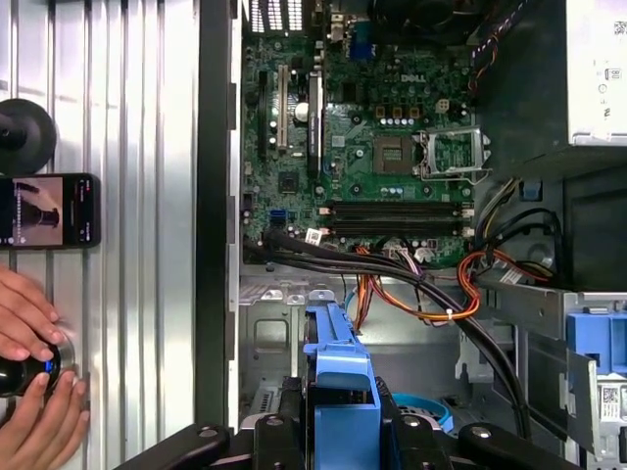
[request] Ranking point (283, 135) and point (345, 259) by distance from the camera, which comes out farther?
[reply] Of point (283, 135) and point (345, 259), the one sitting further away is point (283, 135).
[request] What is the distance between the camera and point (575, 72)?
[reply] Point (575, 72) lies at roughly 27.4 cm from the camera.
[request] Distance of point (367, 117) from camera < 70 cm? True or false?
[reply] true
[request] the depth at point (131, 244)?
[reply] From the viewpoint of this photo, point (131, 244) is 42.0 cm away.
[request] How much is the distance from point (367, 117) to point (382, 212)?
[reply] From point (367, 117) to point (382, 212) it is 10.4 cm.
